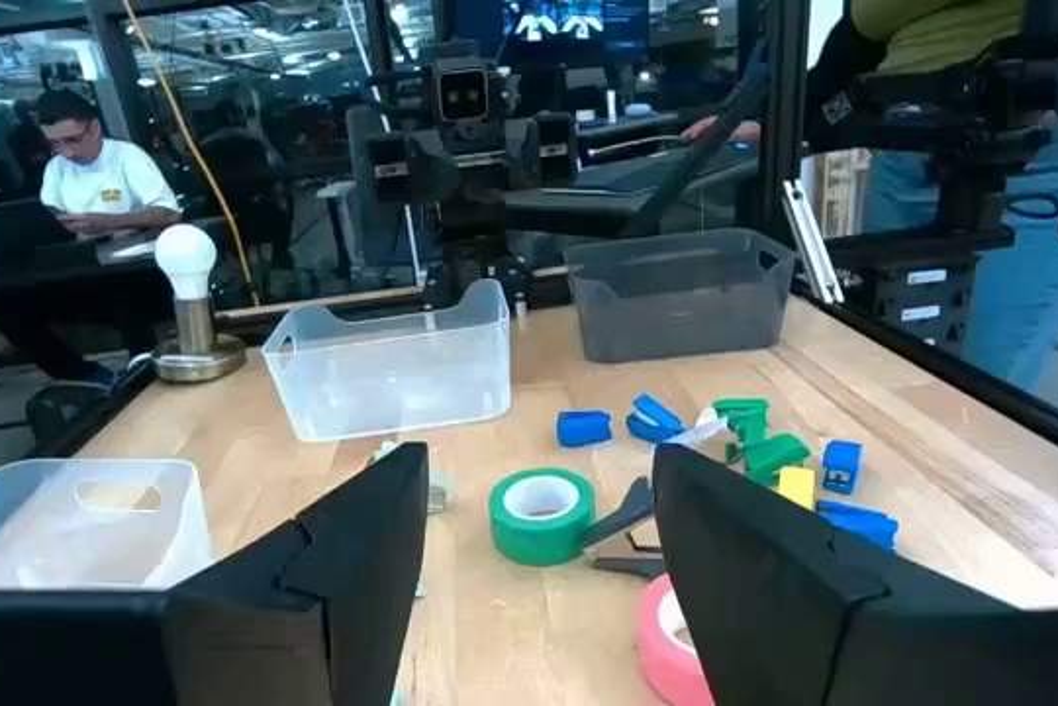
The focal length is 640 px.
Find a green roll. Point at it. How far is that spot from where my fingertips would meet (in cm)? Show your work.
Where the fingertips would meet: at (538, 471), depth ≈ 11.0 cm
Green roll: at (541, 503), depth ≈ 37.6 cm
Ahead = object depth − fingertip depth = 37.6 − 11.0 = 26.6 cm
Right of the fingertips ≈ 2.7 cm
Down from the fingertips ≈ 6.6 cm
Distance = √(ahead² + right² + down²) = √(26.6² + 2.7² + 6.6²) = 27.5 cm
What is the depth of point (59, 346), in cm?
257.6
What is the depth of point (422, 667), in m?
0.29
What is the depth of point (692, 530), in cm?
8.9
